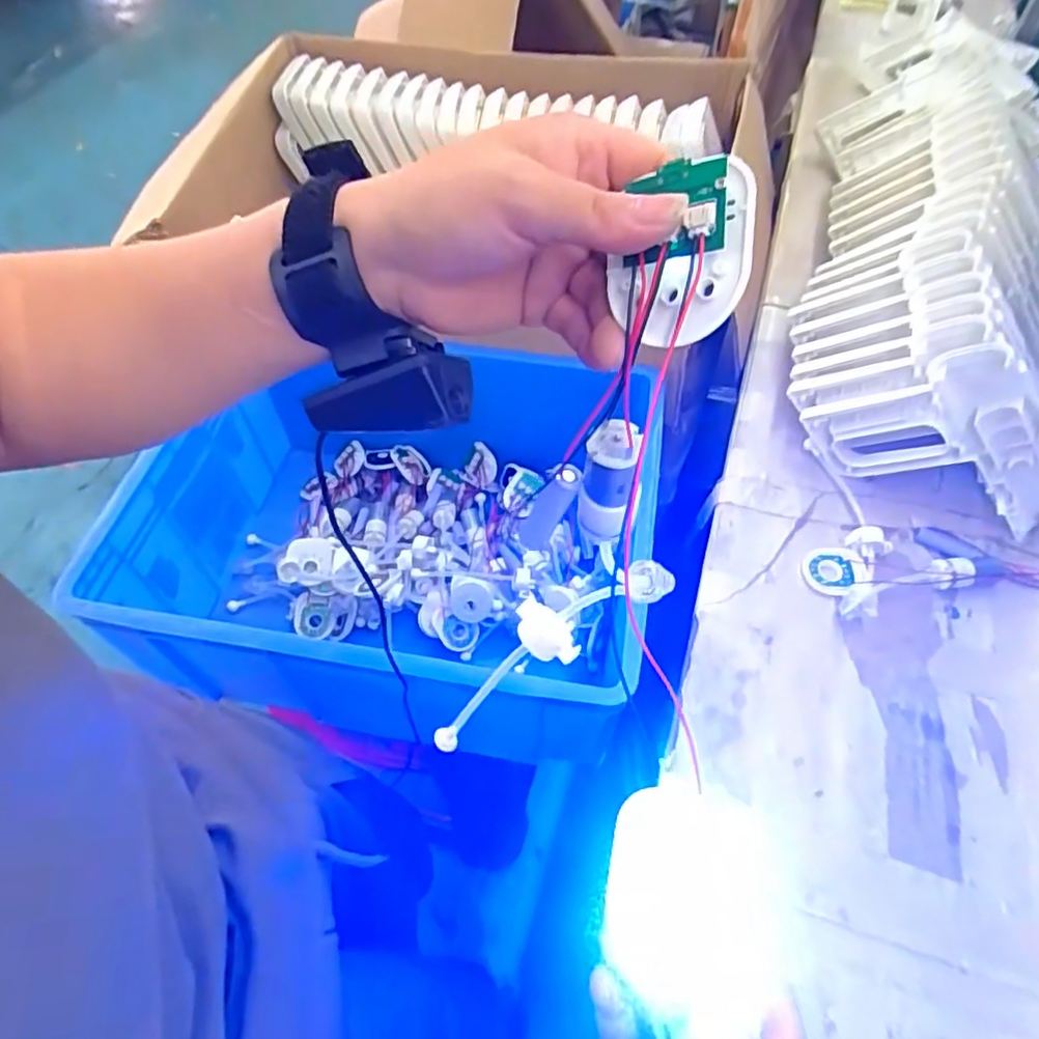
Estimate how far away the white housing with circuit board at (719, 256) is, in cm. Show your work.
Edges: (680, 159), (680, 347)
Actual size ≈ 6.0 cm
Apparent size = 347 - 159 = 188 px
Focal length ≈ 670 px
Depth = focal length × actual size / apparent size = 670 × 6.0 / 188 = 21.4 cm
